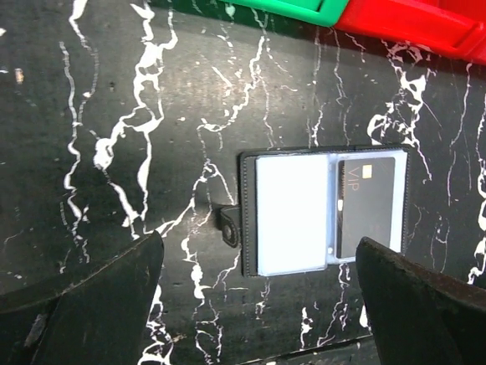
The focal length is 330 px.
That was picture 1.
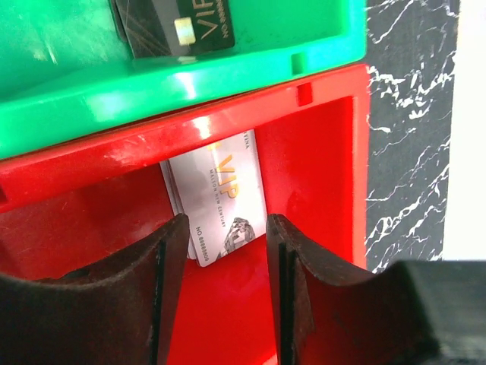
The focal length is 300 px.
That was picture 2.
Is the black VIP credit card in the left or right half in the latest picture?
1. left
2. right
1. left
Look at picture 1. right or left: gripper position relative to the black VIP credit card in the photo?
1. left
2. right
1. left
